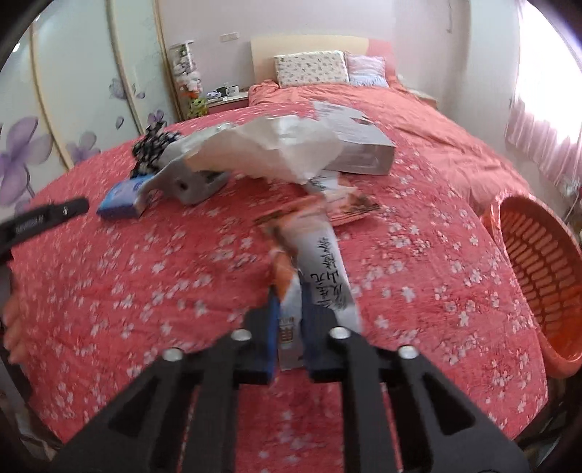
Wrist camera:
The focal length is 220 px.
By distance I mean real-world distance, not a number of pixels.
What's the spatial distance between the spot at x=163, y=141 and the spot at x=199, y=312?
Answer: 22.4 centimeters
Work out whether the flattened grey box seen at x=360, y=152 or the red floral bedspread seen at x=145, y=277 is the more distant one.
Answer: The flattened grey box
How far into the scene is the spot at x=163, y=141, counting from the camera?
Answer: 23.0 centimeters
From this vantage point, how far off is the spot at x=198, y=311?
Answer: 12.3 centimeters
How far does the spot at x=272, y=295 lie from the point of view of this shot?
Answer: 10.5 centimeters
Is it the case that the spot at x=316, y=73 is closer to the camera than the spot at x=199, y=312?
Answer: No
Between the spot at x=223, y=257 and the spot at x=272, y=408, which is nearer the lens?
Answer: The spot at x=272, y=408
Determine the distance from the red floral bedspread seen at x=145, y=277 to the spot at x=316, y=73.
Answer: 213.8 centimeters
